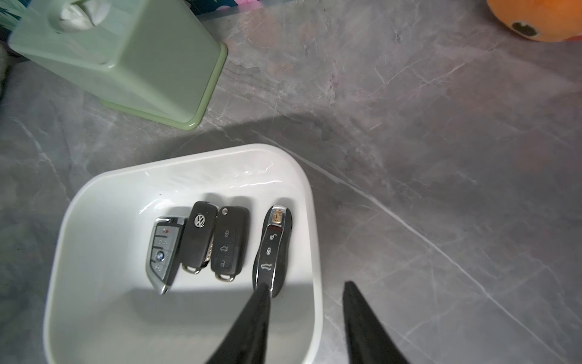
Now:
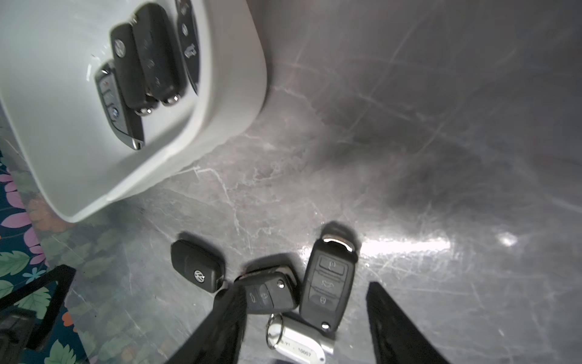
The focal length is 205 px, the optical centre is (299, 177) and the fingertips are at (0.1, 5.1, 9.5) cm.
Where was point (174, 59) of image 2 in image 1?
[243, 250]
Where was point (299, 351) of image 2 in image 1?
out of view
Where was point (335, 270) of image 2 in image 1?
out of view
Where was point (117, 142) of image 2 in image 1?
[142, 275]
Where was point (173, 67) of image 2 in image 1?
[240, 257]
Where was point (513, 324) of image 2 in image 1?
out of view
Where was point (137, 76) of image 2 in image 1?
[204, 247]
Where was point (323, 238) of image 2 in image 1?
out of view
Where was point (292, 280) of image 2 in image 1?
out of view
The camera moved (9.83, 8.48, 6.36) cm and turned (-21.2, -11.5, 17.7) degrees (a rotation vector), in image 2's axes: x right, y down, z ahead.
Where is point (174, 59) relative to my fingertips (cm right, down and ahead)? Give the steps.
Match in image 1: (243, 250)
Lens distortion: small
With the camera's turn undone = (243, 250) rotated by (21.2, 11.5, -17.7) degrees = (299, 177)
Disparity in x = 299 − 174 = 125 px
Pixels from centre = 299 − 299 = 0 px
Depth = (focal length × move right − pixels from centre × move ahead) / disparity = (205 × 9.83 − 0 × 6.36) / 125 = (2015.15 − 0) / 125 = 2015.15 / 125 = 16.1 cm
Right of the camera ≈ -9.9 cm
Down from the camera ≈ -8.7 cm
From the fingertips = (right, down, depth) − fingertips = (-9.9, -8.7, 16.1) − (0.1, 5.1, 9.5) = (-10.0, -13.8, 6.6) cm
Between the fingers? no
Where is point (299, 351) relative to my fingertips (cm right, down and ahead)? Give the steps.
Match in image 1: out of view, so can't triangulate
Estimated depth ≈ 17.3 cm
Right of the camera ≈ -0.1 cm
Down from the camera ≈ 13.8 cm
From the fingertips = (right, down, depth) − fingertips = (-0.1, 13.8, 17.3) − (0.1, 5.1, 9.5) = (-0.2, 8.7, 7.8) cm
Between the fingers? no
